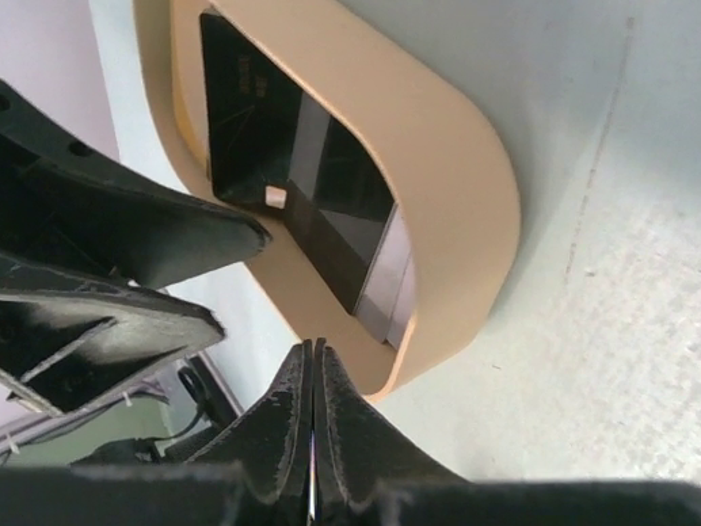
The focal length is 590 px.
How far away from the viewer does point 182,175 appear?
274mm

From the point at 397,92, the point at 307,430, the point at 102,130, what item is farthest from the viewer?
the point at 102,130

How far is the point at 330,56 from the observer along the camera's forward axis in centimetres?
16.3

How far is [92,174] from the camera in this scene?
0.209 meters

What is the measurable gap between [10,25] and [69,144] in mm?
367

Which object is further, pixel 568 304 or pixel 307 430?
pixel 568 304

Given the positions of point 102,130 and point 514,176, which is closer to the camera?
point 514,176

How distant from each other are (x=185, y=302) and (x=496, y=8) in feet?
0.389

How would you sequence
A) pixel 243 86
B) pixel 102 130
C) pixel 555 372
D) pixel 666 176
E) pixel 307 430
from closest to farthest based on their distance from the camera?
pixel 307 430
pixel 666 176
pixel 555 372
pixel 243 86
pixel 102 130

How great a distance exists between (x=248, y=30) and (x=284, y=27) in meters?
0.011

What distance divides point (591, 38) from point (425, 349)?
84mm

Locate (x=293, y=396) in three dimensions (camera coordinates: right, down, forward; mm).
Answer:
(-10, 24, 102)

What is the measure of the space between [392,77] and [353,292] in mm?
84

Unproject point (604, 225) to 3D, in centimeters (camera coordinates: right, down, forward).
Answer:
(6.1, -0.9, 14.5)

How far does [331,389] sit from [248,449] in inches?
1.16

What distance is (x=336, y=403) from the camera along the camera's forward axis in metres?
0.099

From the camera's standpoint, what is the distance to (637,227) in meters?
0.138

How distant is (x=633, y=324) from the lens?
147mm

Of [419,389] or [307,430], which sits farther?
[419,389]

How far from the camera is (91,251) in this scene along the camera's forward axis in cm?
23.3

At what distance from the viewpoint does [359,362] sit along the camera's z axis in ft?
0.684

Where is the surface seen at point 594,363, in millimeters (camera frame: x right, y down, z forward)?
(66, 28, 162)

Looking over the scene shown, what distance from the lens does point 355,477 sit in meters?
0.067
